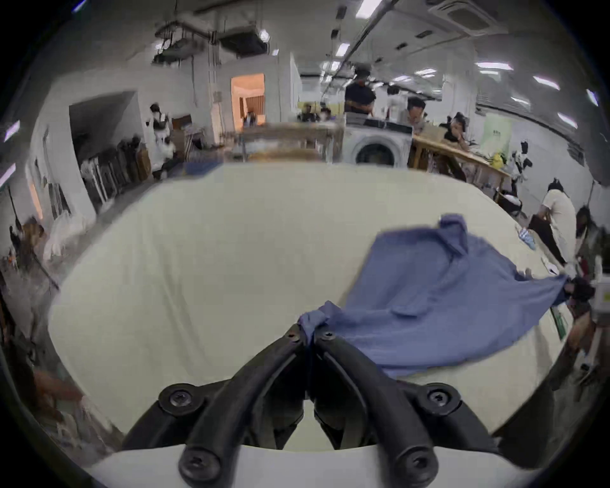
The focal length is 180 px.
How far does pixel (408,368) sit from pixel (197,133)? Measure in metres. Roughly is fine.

Best guess: 6.09 metres.

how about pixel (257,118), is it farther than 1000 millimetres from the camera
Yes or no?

yes

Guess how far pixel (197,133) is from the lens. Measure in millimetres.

Pixel (197,133) sits about 4024 millimetres away.

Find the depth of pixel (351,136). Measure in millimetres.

Somewhere near 1214 millimetres.

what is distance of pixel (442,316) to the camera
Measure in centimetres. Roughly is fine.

Roughly 22 centimetres from the viewpoint.

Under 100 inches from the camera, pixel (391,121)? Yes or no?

yes

